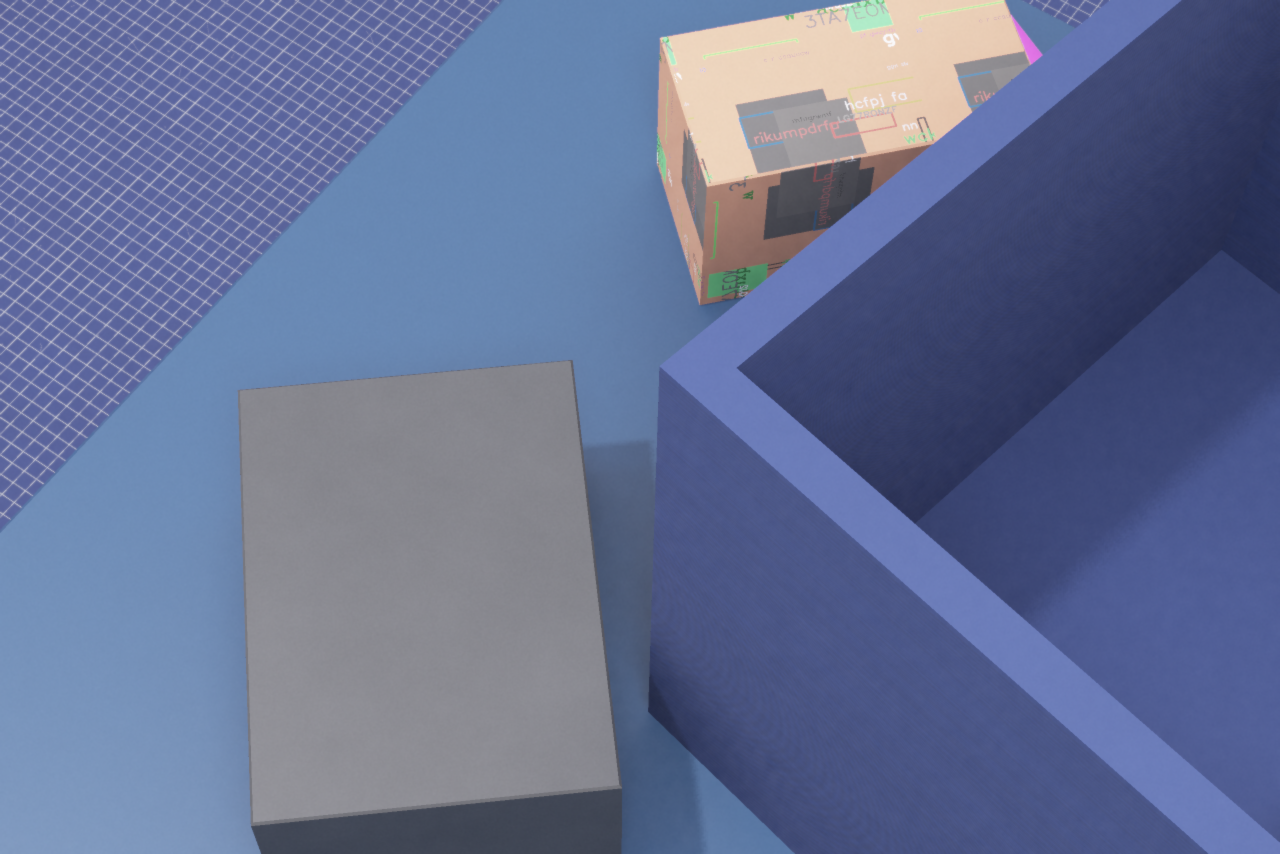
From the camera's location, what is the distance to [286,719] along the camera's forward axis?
0.708 meters

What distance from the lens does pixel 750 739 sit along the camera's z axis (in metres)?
0.724

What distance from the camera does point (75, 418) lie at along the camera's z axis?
5.404 ft

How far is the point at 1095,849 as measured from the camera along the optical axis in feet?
1.896

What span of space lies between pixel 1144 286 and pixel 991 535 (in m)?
0.106

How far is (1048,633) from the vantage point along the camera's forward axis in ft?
2.621

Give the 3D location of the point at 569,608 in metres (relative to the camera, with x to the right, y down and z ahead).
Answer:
(-0.022, 0.057, 0.728)

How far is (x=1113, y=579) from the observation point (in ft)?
2.656

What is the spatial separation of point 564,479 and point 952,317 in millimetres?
138

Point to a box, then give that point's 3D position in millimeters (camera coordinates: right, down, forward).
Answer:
(425, 618), at (-67, 59, 726)

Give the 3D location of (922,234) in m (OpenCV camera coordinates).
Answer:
(0.076, -0.052, 0.632)

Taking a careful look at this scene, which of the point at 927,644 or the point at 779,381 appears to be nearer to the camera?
the point at 927,644

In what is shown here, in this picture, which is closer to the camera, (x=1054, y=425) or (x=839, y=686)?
(x=839, y=686)

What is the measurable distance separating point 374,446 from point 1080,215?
23.6 cm

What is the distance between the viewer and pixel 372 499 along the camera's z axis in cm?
74.7

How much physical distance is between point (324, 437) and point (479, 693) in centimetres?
10.5

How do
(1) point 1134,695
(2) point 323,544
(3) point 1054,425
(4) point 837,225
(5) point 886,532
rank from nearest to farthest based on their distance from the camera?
(5) point 886,532 < (4) point 837,225 < (2) point 323,544 < (1) point 1134,695 < (3) point 1054,425

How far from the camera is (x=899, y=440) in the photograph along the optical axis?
741mm
